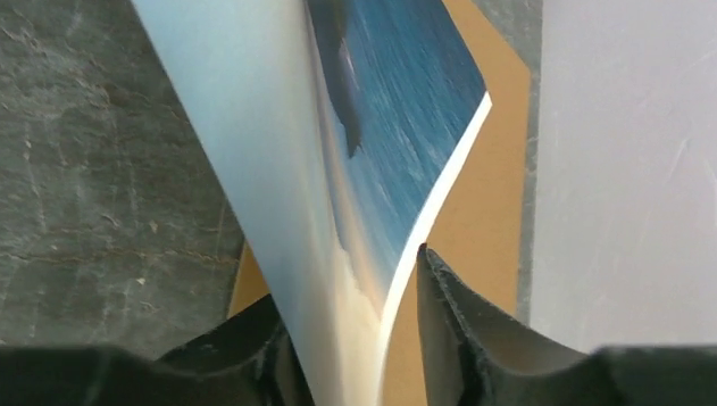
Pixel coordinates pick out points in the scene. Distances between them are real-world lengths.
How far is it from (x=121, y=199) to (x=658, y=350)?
0.218 m

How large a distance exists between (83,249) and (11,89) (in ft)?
0.216

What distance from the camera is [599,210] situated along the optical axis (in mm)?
516

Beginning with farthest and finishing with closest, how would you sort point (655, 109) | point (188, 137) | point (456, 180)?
point (655, 109), point (456, 180), point (188, 137)

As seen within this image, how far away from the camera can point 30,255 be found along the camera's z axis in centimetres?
18.8

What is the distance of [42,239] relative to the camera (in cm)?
19.1

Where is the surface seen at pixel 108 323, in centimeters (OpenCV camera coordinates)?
(-10.3, 5.0, 20.5)

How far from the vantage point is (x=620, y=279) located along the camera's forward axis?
0.480 m

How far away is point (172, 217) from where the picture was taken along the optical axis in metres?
0.229

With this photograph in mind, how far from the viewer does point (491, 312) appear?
9.3 cm

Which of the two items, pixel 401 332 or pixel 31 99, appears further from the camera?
pixel 401 332

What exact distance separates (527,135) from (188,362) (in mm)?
516

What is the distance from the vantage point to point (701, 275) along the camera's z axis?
1.429 ft

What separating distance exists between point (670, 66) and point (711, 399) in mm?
597

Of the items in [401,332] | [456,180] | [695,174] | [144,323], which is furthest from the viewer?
[695,174]

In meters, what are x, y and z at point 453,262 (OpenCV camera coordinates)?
(0.078, 0.048, 0.396)

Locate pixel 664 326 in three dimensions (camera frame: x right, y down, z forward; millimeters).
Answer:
(285, 116, 443)

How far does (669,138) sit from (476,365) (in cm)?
53.4

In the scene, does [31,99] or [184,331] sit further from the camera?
[184,331]

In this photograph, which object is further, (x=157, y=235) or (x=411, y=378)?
(x=411, y=378)

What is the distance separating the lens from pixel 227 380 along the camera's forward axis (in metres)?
0.046

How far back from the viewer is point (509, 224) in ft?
1.548
